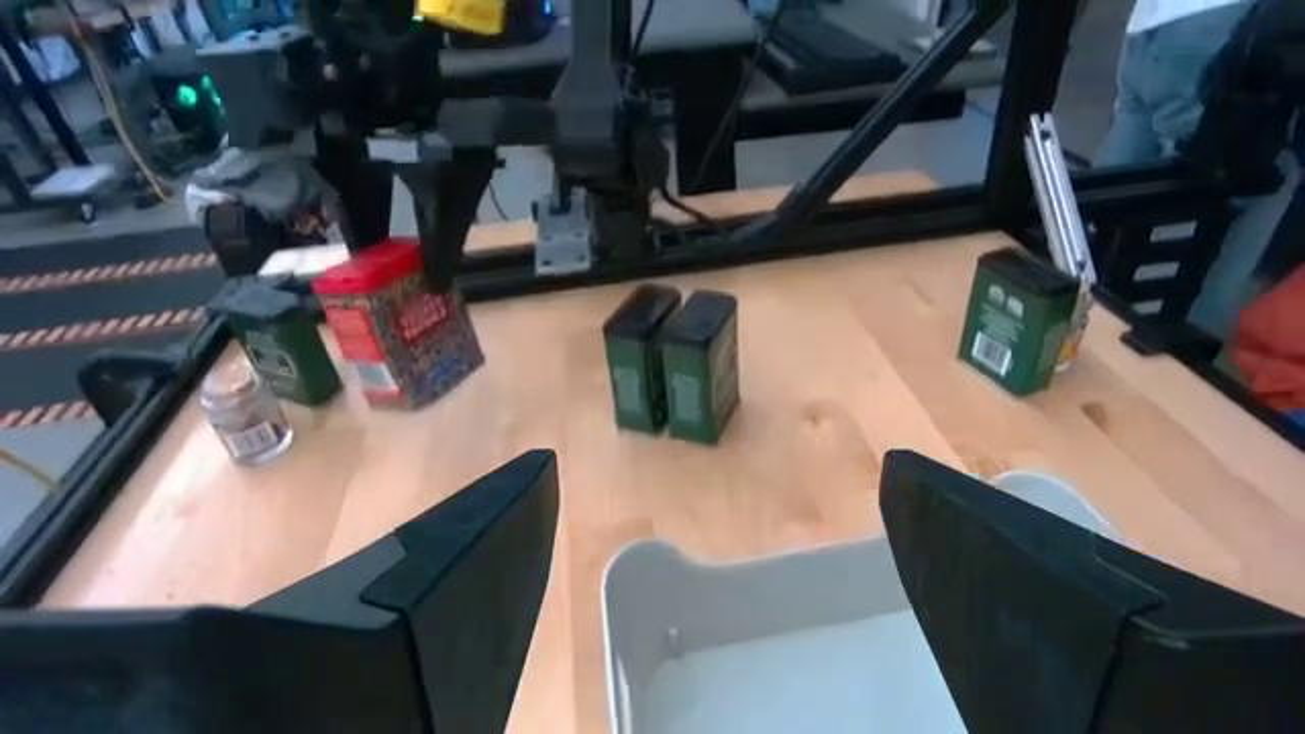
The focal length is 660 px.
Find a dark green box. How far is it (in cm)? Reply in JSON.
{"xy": [1022, 292], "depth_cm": 40.3}
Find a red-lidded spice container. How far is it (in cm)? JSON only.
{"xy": [400, 325], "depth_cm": 34.1}
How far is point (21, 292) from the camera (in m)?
2.669
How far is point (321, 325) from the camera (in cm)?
58.6
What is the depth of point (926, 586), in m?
0.092
